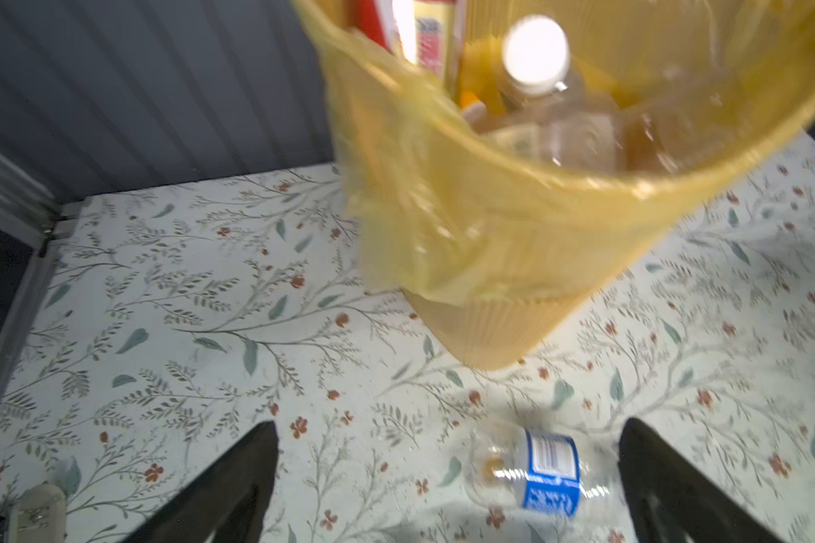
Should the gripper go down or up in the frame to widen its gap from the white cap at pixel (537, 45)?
Down.
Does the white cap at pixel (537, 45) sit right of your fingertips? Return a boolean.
True
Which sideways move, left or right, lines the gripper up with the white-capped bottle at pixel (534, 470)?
Right.
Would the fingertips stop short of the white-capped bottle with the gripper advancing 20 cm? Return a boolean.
False
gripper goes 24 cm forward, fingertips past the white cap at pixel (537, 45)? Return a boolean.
True
